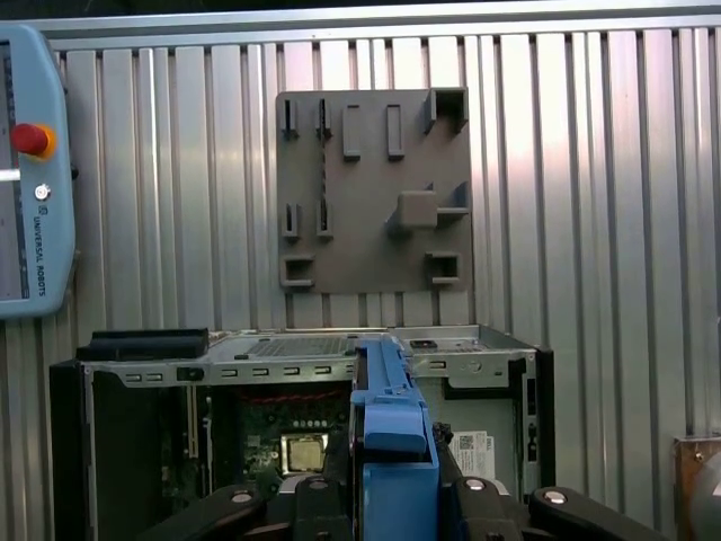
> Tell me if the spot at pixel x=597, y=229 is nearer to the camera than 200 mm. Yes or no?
no
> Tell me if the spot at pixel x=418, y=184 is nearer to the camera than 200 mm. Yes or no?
no
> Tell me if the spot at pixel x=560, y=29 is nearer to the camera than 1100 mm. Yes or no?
yes
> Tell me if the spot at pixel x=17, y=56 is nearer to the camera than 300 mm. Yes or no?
no
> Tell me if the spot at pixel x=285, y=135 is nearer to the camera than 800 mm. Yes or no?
yes
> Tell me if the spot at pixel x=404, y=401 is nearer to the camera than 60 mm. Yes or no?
no
